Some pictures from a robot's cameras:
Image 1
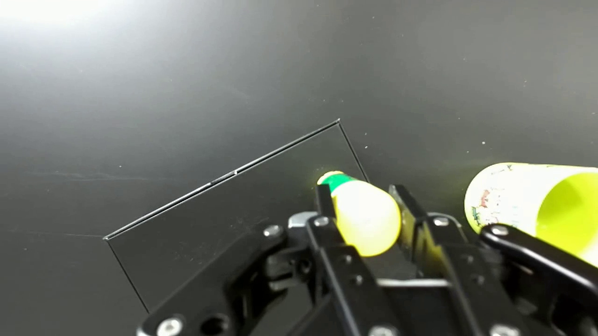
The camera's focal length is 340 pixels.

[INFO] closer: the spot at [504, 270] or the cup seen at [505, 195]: spot at [504, 270]
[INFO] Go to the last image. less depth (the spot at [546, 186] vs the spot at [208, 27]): spot at [546, 186]
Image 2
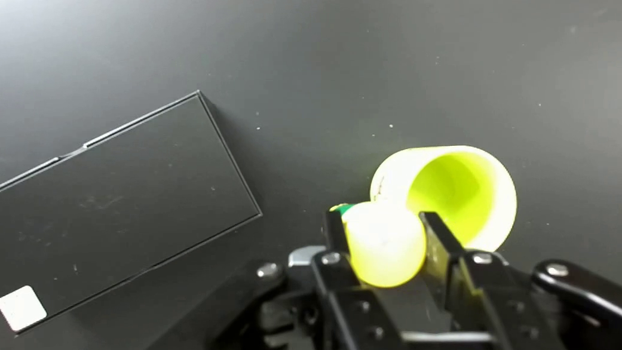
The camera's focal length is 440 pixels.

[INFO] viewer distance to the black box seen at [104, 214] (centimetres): 31.0
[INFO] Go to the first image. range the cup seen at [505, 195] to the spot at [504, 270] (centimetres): 21.1
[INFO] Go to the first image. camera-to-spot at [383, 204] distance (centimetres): 15.7
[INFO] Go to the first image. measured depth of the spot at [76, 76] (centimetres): 31.9
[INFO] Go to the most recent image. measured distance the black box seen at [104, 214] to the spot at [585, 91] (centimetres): 43.9
